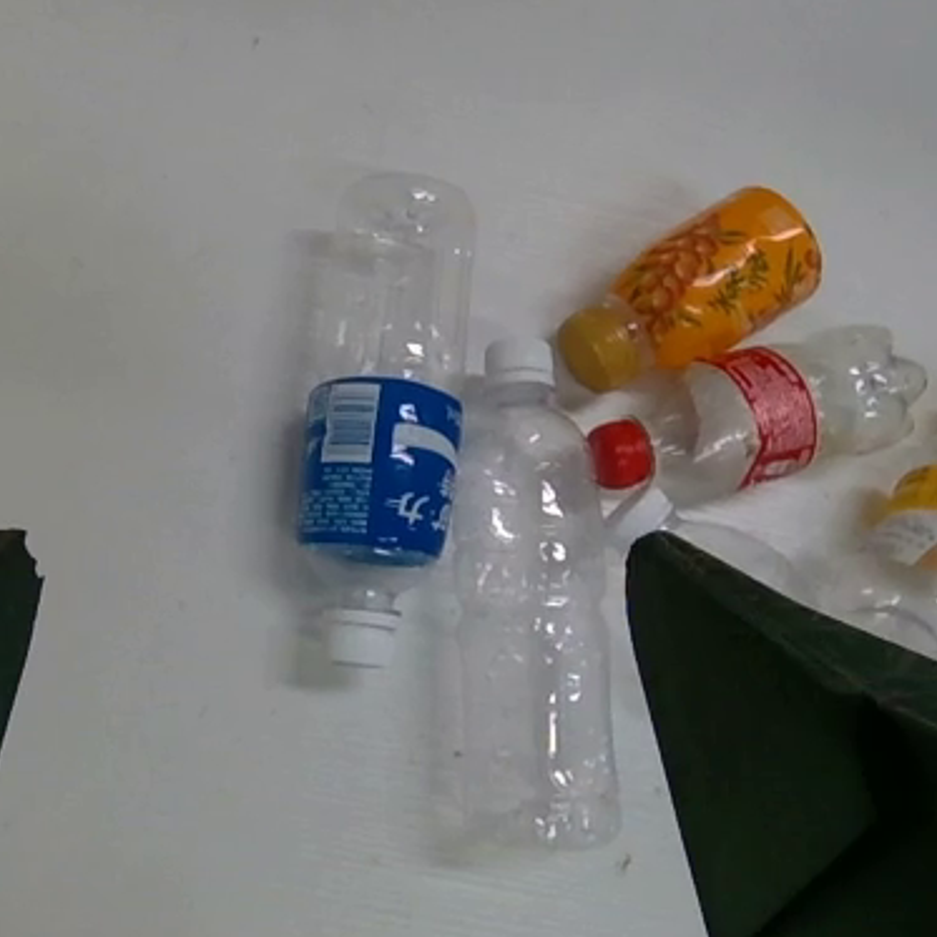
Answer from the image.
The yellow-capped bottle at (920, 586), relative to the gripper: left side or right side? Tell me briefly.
Right for the yellow-capped bottle at (920, 586).
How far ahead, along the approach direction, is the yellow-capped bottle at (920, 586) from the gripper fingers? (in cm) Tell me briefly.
Close to 13.6 cm.
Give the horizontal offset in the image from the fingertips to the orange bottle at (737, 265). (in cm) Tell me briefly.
About 17.2 cm right, I think.
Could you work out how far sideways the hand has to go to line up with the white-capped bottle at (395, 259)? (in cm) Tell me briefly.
Roughly 2.0 cm right for the white-capped bottle at (395, 259).
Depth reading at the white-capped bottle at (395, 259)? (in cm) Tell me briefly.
Roughly 43.8 cm from the viewpoint.
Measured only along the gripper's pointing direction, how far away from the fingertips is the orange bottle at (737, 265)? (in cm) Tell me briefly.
Roughly 25.6 cm ahead of the tips.
